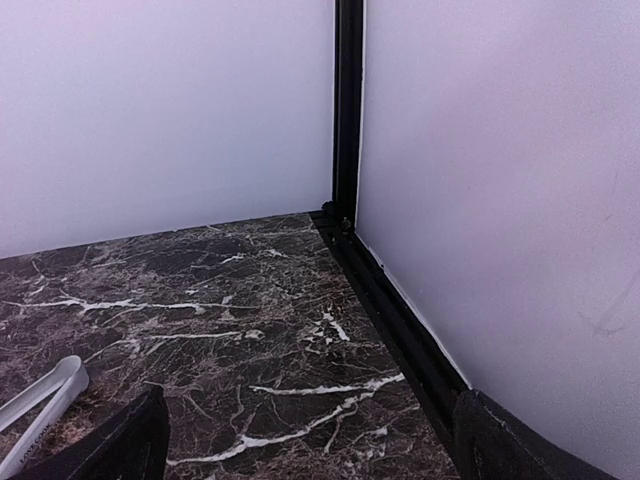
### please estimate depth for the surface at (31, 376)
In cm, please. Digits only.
22.0

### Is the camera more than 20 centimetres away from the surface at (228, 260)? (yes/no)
Yes.

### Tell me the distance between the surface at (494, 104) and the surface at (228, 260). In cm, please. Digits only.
31.2

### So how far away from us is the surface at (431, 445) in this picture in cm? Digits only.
19.2

